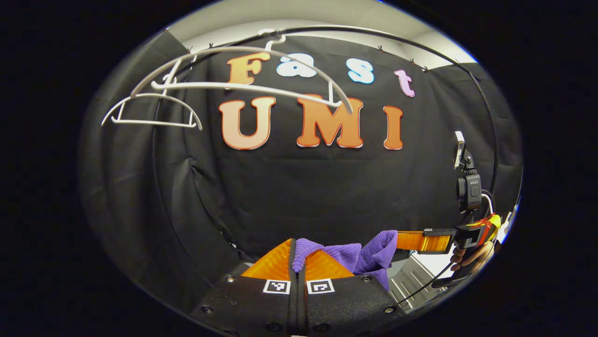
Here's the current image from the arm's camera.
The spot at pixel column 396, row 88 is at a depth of 65.9 centimetres.
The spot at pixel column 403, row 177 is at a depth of 68.6 centimetres.
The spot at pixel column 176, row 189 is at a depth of 60.4 centimetres.
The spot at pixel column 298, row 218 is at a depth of 83.8 centimetres.
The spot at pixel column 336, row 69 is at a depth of 66.2 centimetres.
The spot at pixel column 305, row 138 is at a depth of 73.8 centimetres.
